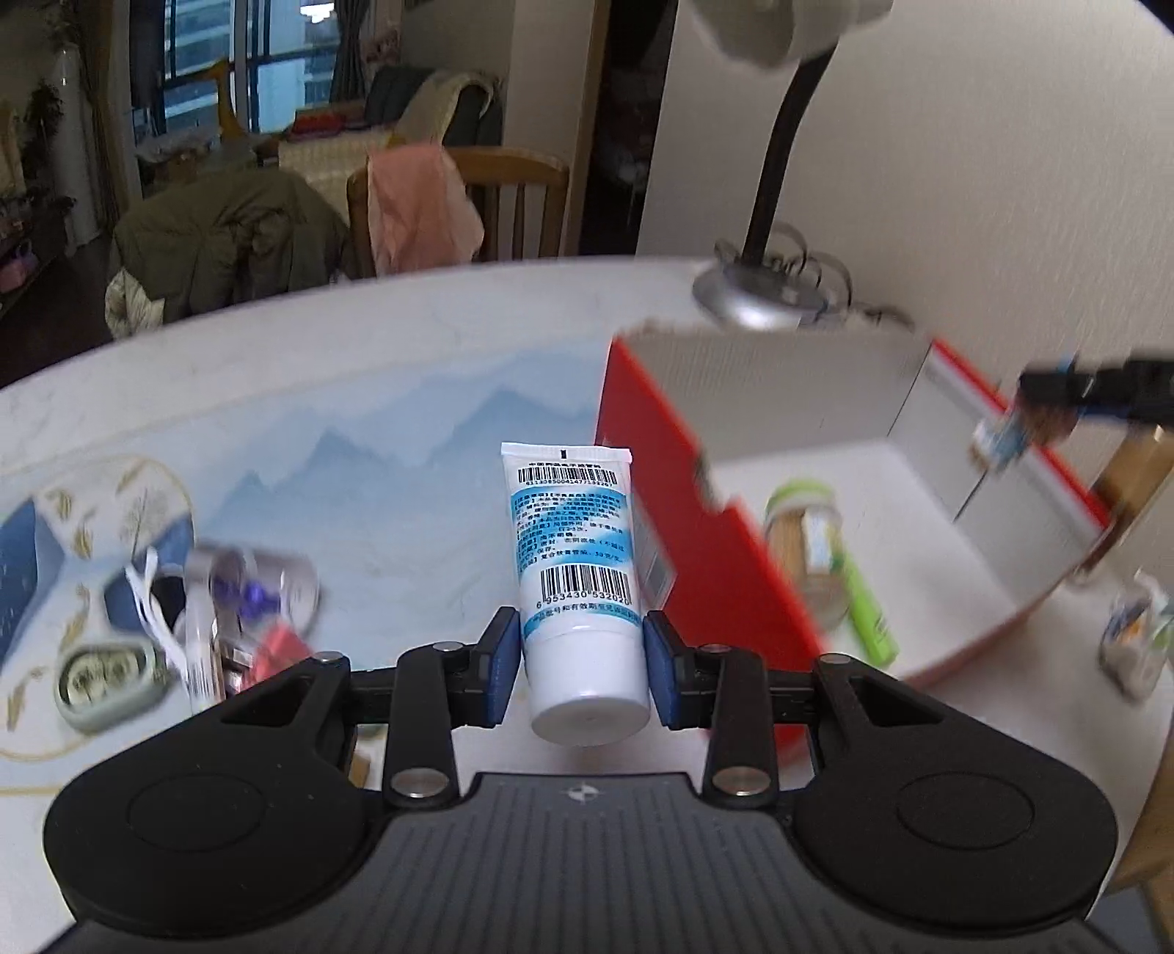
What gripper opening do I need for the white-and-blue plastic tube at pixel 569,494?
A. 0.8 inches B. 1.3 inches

B

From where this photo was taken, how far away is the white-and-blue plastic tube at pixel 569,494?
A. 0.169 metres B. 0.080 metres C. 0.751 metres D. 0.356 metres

A

